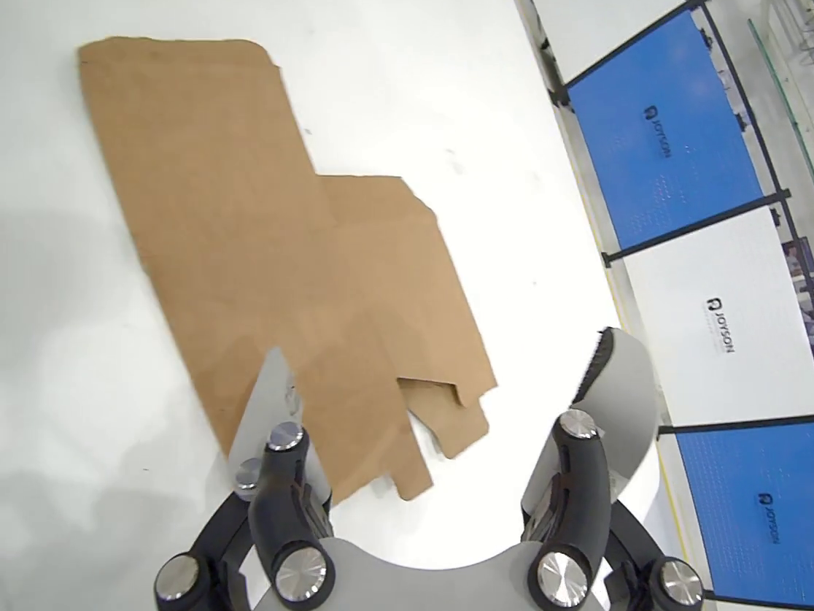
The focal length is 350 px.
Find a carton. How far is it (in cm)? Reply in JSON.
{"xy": [277, 253], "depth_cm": 16.9}
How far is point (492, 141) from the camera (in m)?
0.356
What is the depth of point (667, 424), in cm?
275.5
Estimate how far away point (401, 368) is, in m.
0.203
